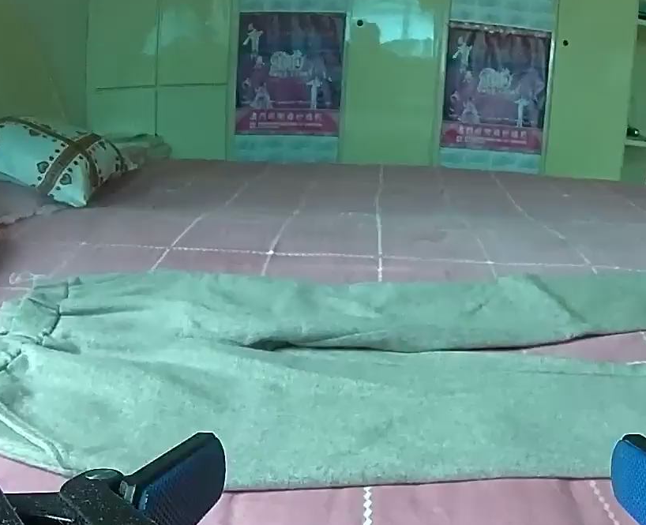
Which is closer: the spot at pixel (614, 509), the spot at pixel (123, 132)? The spot at pixel (614, 509)
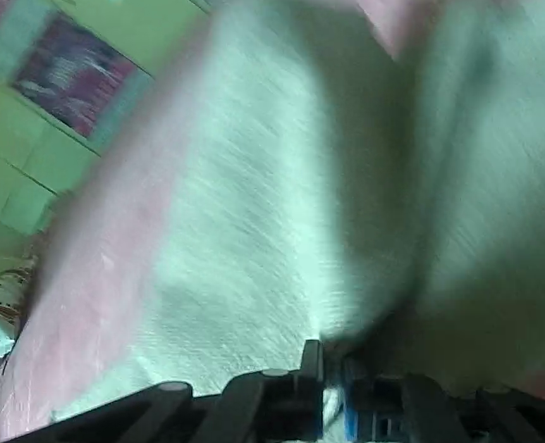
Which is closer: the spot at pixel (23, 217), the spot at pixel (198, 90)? The spot at pixel (198, 90)
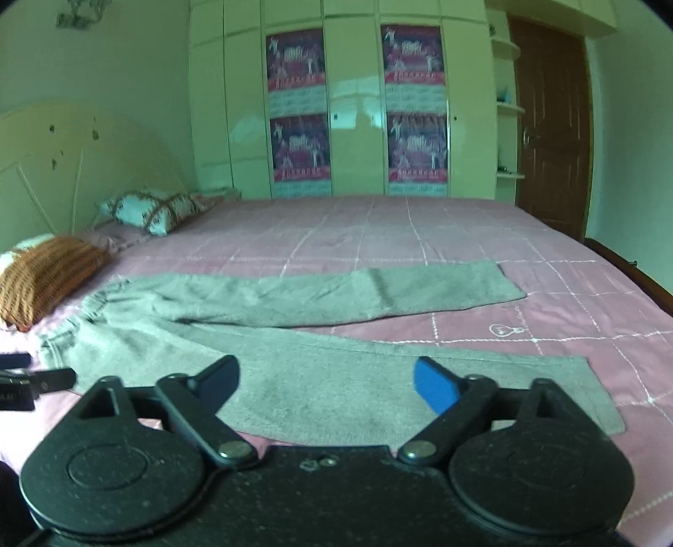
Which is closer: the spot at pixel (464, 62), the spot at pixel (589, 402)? The spot at pixel (589, 402)
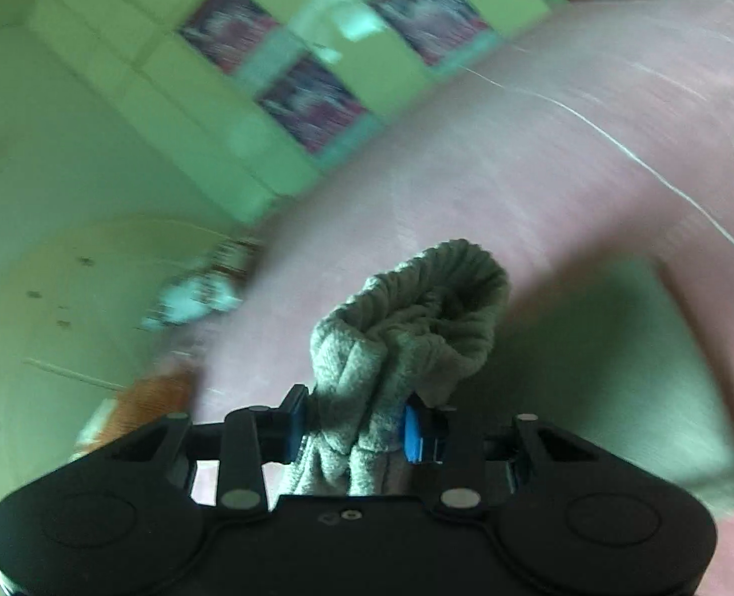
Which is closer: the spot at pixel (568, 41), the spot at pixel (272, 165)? The spot at pixel (568, 41)
